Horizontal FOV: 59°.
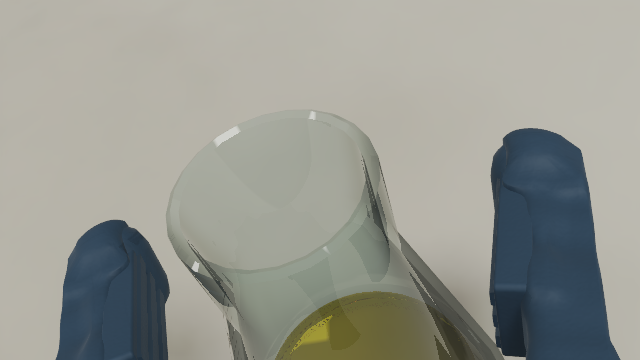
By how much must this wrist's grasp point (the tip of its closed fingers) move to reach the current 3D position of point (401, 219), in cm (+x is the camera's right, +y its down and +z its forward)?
(2.9, 0.6, 7.4)

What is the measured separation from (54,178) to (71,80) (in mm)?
79

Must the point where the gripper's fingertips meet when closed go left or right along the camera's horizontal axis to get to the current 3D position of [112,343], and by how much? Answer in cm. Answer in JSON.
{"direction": "left", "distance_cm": 3.4}

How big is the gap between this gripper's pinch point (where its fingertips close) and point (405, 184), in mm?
90

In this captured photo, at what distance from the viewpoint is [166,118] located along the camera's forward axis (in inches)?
10.61

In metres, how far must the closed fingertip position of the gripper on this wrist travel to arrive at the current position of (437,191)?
0.09

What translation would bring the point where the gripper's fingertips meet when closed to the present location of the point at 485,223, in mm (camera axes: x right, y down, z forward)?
(55, 7, 64)

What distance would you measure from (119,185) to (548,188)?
19.6 centimetres

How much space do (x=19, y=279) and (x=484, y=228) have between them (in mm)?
179

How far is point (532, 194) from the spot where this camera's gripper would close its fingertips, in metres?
0.04

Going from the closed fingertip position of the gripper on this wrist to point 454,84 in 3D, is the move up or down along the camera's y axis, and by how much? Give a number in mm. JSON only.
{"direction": "up", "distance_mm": 47}

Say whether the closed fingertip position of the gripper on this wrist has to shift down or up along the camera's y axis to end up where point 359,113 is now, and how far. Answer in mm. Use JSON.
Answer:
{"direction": "up", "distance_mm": 36}

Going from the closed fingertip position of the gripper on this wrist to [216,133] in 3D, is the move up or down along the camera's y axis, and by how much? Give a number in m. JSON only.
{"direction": "up", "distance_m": 0.029}

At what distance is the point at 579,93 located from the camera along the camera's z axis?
214 mm

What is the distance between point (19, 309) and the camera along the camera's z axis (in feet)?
0.70

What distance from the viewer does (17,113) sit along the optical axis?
307 mm

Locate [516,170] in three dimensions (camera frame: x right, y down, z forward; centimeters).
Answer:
(3.5, -0.2, 10.0)

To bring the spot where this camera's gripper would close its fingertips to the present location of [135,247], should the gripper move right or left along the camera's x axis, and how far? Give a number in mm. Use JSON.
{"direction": "left", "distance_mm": 38}

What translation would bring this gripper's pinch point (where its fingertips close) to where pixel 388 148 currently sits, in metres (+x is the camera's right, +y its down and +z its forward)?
(0.027, -0.020, 0.097)

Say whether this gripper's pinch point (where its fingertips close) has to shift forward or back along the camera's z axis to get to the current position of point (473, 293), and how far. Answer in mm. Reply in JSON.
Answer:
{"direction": "forward", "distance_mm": 49}
